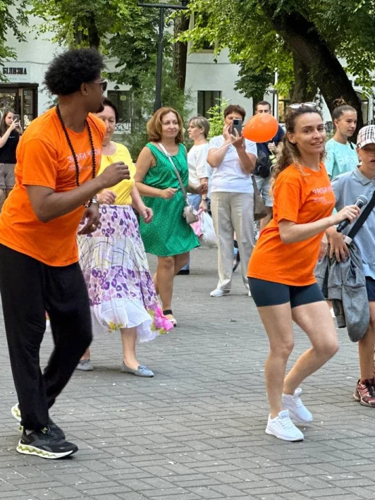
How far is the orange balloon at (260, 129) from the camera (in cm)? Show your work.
Edges: (242, 128), (278, 128)
Real span ~ 25.6 cm
Span in pixels = 278 - 242 = 36 px
Focal length ~ 1110 px
Distance = focal length * real span / span in pixels = 1110 * 25.6 / 36 = 789.3 cm
